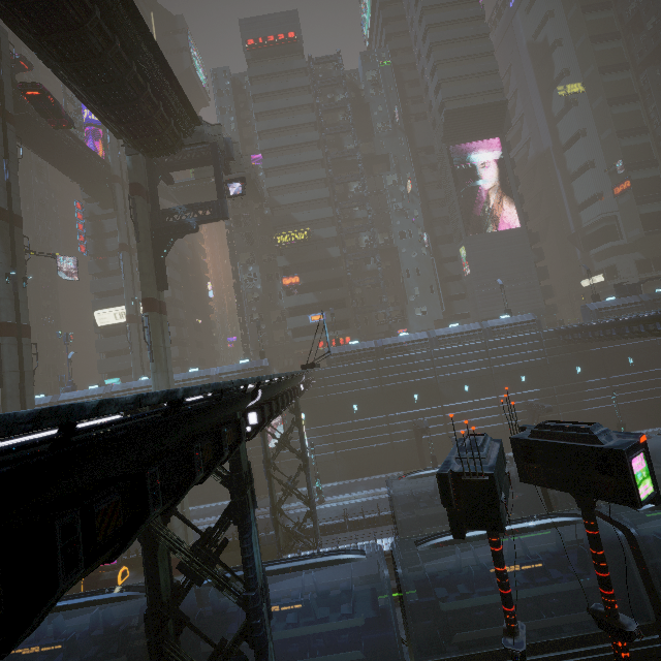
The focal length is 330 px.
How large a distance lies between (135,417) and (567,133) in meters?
83.1

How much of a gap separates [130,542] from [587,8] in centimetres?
9333

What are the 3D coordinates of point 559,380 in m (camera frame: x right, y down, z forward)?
(24.55, 5.38, 35.47)

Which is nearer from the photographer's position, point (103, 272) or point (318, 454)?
point (318, 454)

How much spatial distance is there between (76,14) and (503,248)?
4974 cm

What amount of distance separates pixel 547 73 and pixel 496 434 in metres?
71.3

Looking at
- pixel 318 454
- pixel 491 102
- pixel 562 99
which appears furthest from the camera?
pixel 562 99

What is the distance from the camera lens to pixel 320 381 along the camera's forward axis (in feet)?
117

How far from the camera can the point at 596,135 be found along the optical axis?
5872cm

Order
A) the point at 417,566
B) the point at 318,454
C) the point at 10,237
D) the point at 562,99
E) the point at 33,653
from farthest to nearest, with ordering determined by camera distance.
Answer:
1. the point at 562,99
2. the point at 318,454
3. the point at 10,237
4. the point at 417,566
5. the point at 33,653

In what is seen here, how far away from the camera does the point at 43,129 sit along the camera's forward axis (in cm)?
3438

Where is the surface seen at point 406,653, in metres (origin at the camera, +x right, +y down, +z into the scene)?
(3.40, 14.46, 14.80)

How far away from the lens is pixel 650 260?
56.3 meters

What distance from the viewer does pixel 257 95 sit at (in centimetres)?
5016

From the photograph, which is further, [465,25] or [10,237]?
[465,25]

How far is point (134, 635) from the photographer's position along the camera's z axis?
12.7 m

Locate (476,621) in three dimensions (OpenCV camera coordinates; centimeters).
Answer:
(571, 1136, 1291)

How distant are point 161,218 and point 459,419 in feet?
111

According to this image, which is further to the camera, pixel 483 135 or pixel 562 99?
pixel 562 99

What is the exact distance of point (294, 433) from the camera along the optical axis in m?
35.2

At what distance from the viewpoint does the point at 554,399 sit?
1382 inches

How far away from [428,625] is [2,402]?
29.7 metres

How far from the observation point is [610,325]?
28578 mm
